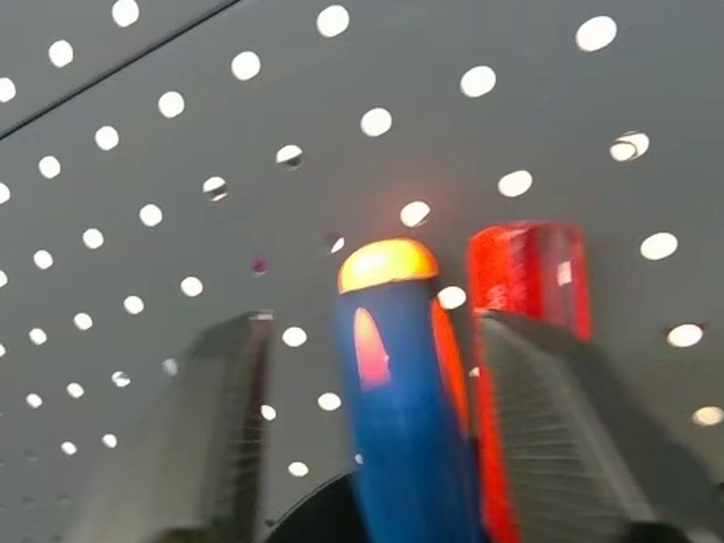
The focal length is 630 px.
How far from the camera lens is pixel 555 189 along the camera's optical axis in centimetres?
14.4

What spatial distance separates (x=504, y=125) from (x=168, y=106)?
86mm

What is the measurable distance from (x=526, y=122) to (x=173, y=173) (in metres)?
0.093

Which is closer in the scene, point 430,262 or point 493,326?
point 493,326

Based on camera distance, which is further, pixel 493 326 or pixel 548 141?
pixel 548 141

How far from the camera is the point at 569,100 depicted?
5.36 inches

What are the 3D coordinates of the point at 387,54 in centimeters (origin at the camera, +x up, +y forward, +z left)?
(5.0, 14.3, -0.6)

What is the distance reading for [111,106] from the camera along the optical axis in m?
0.166

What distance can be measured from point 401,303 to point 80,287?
0.113m

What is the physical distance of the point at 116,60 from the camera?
0.161 metres

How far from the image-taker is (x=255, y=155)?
0.160 m

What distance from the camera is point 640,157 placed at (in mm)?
137

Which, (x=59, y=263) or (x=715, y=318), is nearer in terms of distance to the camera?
(x=715, y=318)

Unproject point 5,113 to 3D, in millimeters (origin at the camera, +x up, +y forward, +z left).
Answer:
(47, 175, 105)

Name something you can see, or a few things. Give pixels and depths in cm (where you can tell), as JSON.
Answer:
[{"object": "translucent red screwdriver handle", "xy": [528, 287], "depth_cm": 13.3}, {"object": "dark grey perforated pegboard", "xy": [297, 81], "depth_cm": 15.0}, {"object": "slim blue-handled screwdriver", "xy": [411, 475]}]

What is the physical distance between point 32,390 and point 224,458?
183 millimetres

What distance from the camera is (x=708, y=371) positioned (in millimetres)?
149

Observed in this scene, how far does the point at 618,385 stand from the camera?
0.257 ft
